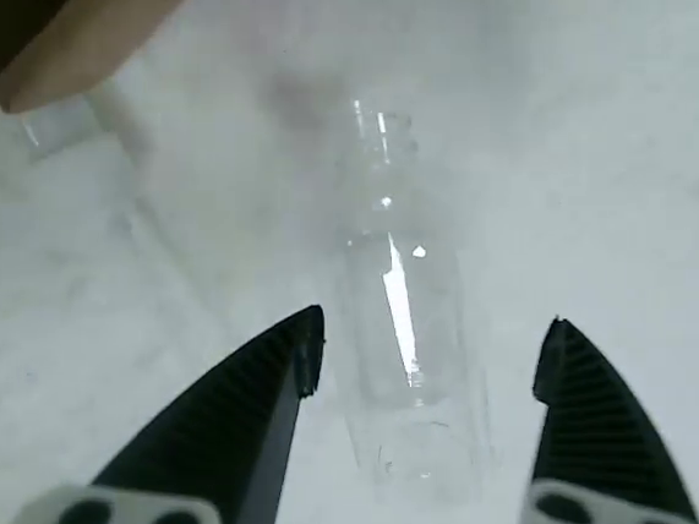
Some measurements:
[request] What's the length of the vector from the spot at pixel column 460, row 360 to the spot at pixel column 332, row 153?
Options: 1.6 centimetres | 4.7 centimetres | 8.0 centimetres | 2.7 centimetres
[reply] 8.0 centimetres
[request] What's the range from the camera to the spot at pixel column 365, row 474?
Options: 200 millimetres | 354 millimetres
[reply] 200 millimetres
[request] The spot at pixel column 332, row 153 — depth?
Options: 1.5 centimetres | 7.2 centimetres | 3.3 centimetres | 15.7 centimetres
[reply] 15.7 centimetres
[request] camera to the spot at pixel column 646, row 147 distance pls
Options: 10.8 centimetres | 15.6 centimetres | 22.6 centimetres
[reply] 15.6 centimetres
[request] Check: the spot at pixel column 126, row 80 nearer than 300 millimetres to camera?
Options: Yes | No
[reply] Yes
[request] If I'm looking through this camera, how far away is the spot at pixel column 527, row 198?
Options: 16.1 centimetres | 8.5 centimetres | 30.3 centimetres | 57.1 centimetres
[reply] 16.1 centimetres
